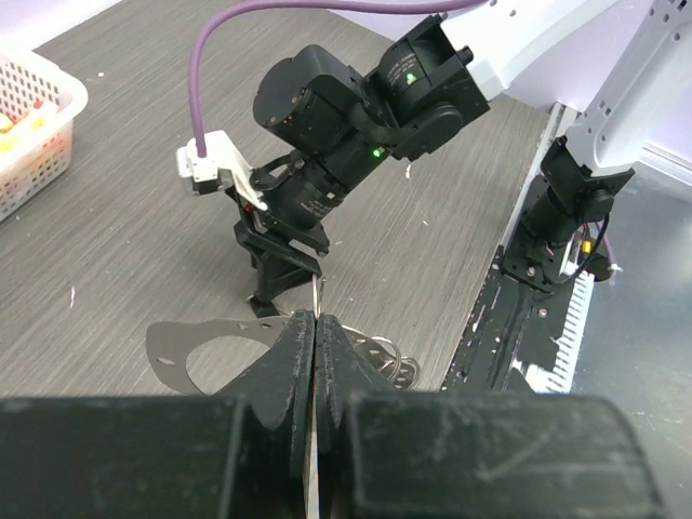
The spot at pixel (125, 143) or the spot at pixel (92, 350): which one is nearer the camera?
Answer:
The spot at pixel (92, 350) is nearer.
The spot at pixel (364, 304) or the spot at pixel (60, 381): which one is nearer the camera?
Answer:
The spot at pixel (60, 381) is nearer.
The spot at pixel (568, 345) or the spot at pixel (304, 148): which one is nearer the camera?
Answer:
The spot at pixel (304, 148) is nearer.
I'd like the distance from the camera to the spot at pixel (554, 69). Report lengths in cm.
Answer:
79.0 centimetres.
